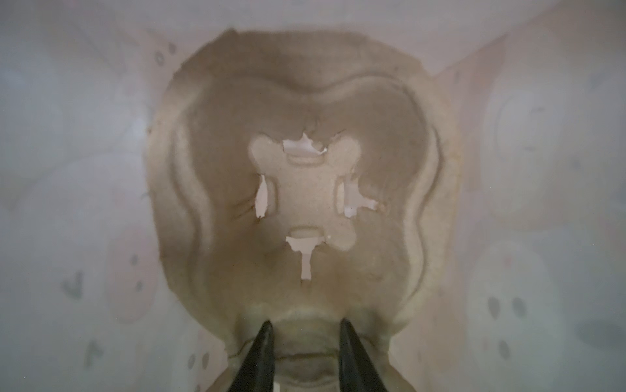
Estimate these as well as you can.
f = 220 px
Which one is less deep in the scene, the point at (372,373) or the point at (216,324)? The point at (372,373)
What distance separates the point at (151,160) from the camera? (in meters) About 0.077 m
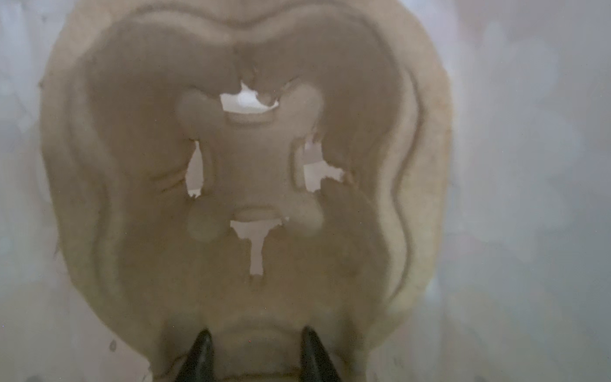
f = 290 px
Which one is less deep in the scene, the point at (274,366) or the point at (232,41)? The point at (232,41)
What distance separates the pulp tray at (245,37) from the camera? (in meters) About 0.075 m
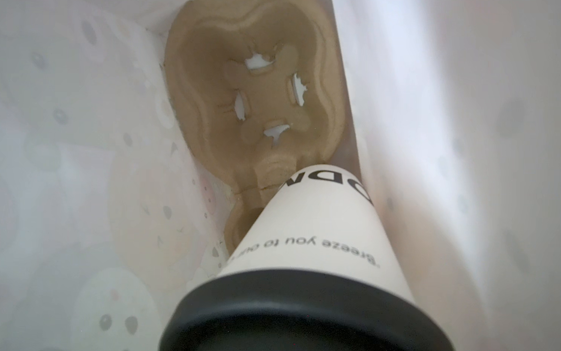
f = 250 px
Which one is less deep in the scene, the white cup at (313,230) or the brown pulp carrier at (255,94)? The white cup
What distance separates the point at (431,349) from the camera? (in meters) About 0.054 m
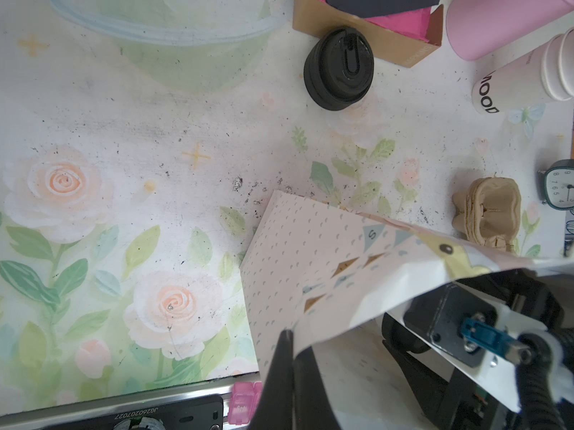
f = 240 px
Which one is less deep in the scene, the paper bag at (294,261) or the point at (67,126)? The paper bag at (294,261)
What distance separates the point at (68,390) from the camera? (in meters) About 0.279 m
